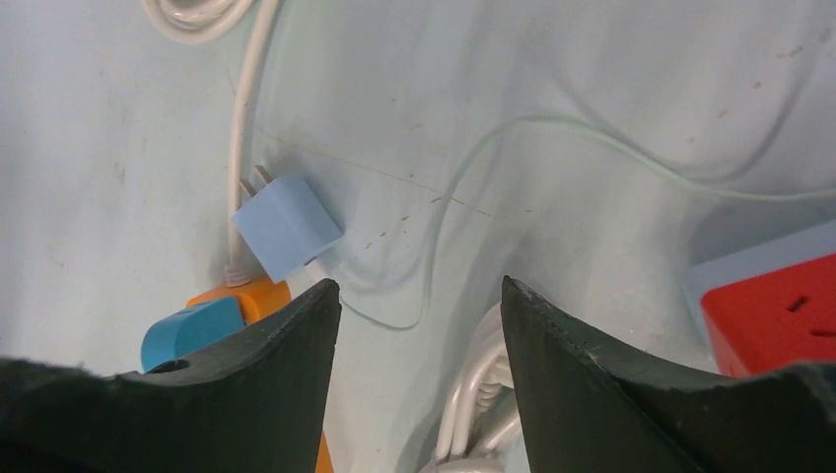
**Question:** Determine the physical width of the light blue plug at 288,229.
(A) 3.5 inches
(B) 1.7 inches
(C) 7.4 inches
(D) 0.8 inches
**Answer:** B

